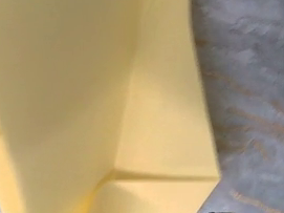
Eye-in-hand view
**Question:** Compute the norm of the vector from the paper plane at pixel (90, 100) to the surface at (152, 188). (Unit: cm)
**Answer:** Close to 4.2 cm.

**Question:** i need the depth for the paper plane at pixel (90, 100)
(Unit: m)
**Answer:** 0.149 m.

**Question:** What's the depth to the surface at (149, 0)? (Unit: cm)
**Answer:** Maybe 15.3 cm.

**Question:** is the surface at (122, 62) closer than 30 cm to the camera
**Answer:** Yep

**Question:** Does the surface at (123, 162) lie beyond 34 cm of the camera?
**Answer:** Nope

